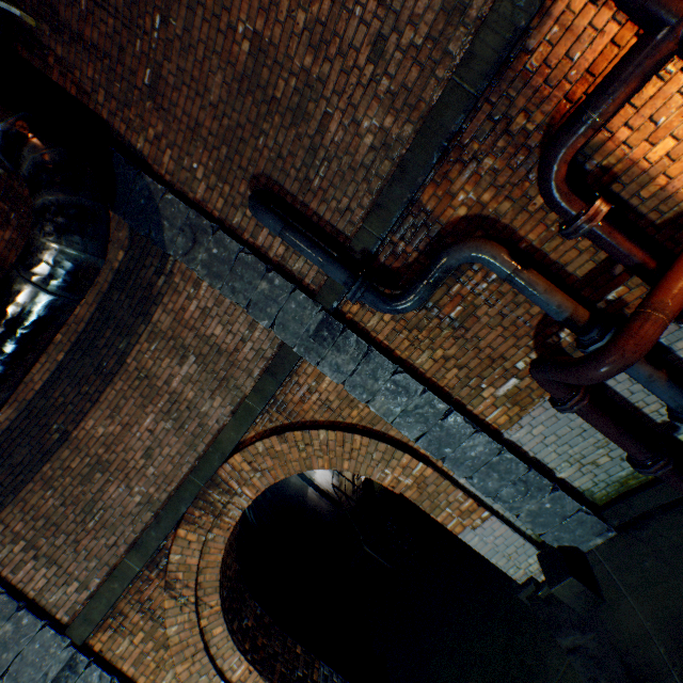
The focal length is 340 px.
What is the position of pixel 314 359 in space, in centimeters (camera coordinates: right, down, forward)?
(-34, 22, 422)

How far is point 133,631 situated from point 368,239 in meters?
5.98

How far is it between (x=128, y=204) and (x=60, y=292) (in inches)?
57.6

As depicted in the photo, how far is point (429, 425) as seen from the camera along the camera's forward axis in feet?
13.5

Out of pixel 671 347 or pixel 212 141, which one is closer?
pixel 671 347

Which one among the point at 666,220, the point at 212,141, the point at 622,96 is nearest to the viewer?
the point at 622,96

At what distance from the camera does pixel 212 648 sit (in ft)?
15.5

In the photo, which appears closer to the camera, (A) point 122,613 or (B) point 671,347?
(B) point 671,347

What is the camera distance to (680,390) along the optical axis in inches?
117

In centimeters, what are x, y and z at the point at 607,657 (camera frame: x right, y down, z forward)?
(278, 330, 357)

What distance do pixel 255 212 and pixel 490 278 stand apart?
8.16 feet

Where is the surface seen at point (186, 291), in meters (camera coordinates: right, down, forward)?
(-2.08, -0.66, 4.57)

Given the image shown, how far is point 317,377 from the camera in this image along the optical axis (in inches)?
177

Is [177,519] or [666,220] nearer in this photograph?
[666,220]

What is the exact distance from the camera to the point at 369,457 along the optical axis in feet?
14.7

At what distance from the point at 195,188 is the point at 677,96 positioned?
4377 millimetres

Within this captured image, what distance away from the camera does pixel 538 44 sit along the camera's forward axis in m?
2.41

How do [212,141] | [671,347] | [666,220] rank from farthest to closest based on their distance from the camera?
[212,141], [671,347], [666,220]

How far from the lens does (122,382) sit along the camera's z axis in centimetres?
488

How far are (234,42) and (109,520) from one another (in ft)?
19.8

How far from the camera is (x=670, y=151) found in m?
2.43

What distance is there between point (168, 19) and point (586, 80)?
383 cm

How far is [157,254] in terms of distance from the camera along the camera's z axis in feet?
14.8
